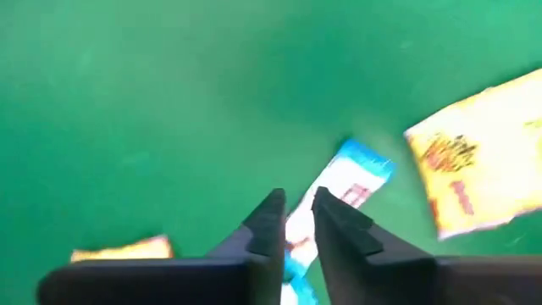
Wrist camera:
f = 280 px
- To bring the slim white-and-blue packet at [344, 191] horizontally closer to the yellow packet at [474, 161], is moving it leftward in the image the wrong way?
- yes
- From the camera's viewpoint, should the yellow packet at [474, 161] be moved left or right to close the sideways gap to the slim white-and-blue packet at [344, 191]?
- left
